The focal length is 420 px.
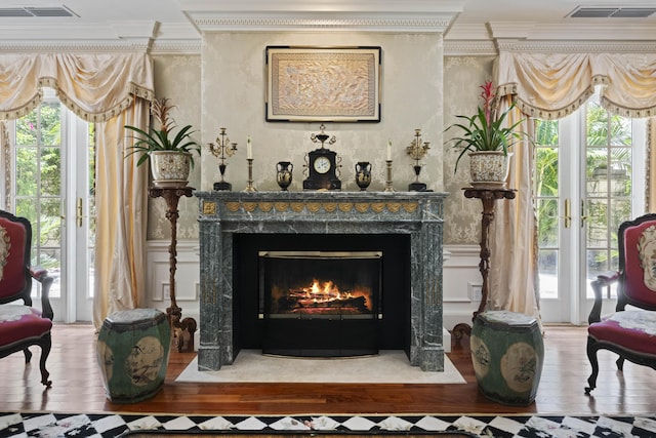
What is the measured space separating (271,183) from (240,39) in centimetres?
119

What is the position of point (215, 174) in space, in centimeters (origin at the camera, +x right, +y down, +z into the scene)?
(-91, -36, 342)

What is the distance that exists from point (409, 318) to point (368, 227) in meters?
0.78

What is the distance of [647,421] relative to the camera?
7.82 feet

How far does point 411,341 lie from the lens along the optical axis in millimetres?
3197

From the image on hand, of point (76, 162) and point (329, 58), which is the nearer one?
point (329, 58)

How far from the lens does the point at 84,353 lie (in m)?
3.42

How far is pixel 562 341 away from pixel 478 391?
145cm

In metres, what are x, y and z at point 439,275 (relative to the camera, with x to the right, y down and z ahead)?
(0.82, 0.42, 3.11)

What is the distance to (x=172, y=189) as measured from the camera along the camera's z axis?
343 cm

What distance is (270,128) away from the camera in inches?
136

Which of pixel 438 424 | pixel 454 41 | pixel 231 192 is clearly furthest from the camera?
pixel 454 41

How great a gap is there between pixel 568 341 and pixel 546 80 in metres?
2.36

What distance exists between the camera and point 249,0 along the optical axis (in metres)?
3.24

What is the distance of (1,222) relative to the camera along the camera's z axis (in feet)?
10.1

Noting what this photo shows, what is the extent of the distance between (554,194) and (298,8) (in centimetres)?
298

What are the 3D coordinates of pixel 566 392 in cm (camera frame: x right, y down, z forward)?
(156, 113, 274)

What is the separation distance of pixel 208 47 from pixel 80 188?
2.00 m

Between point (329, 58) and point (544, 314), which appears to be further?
point (544, 314)

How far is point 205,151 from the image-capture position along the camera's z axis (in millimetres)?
3402

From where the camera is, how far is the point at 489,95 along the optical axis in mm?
3387

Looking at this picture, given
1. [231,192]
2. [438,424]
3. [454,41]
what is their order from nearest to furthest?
[438,424], [231,192], [454,41]

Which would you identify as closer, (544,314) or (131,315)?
(131,315)
